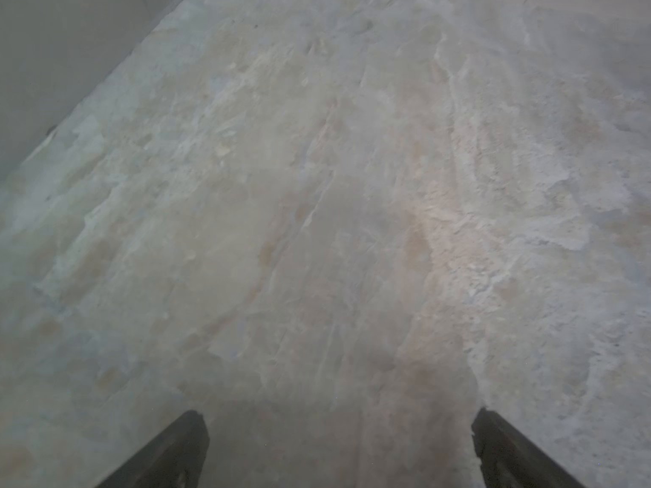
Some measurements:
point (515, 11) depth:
250 millimetres
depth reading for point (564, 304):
121 millimetres
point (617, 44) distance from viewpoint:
226 millimetres
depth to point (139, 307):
128 millimetres
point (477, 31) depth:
234 millimetres
